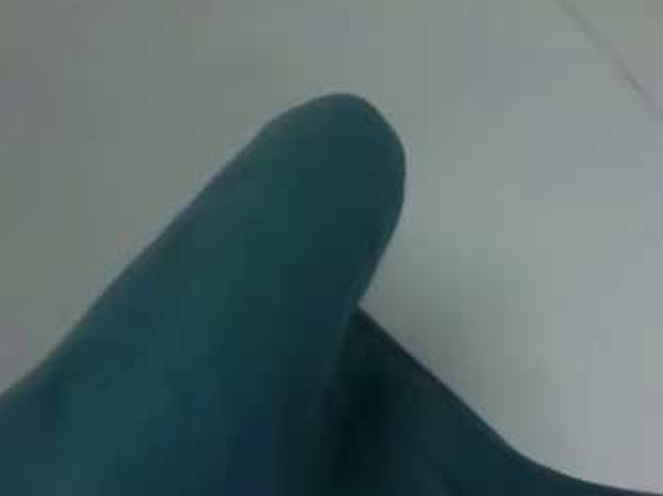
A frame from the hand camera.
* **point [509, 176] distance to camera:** 32.2cm
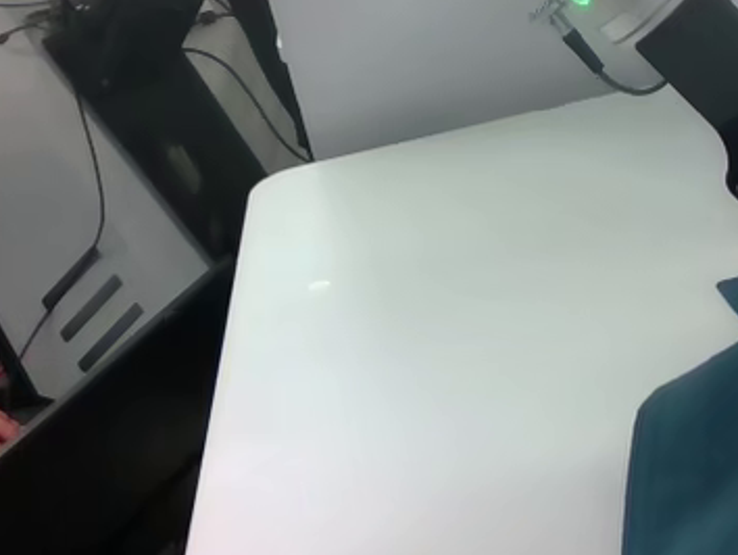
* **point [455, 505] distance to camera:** 51.1cm
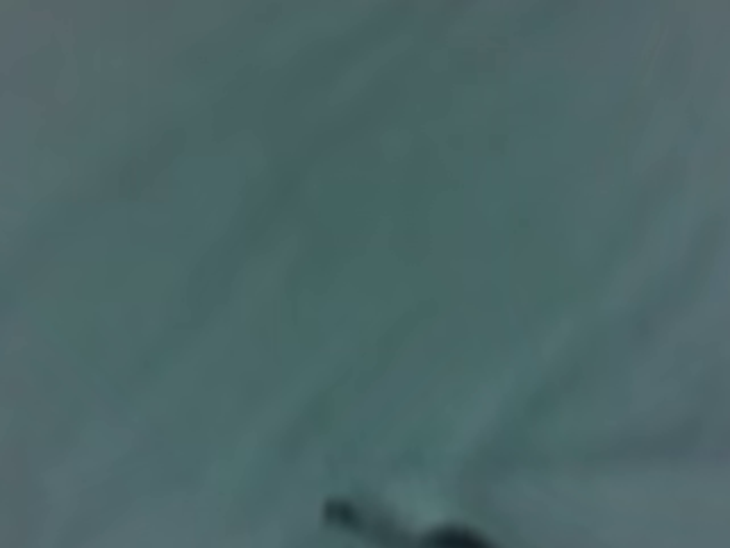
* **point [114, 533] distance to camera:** 30.3cm
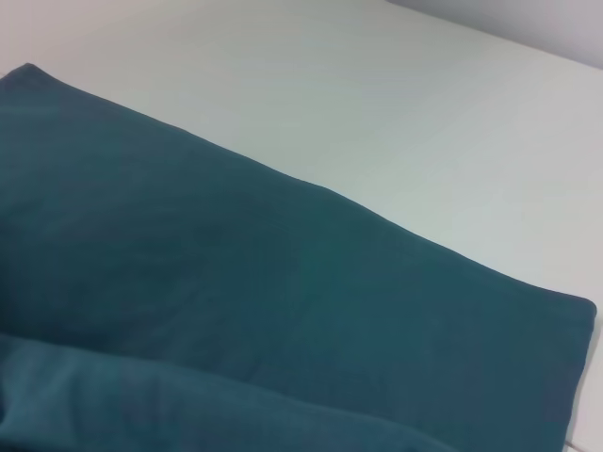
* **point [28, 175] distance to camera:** 42.4cm
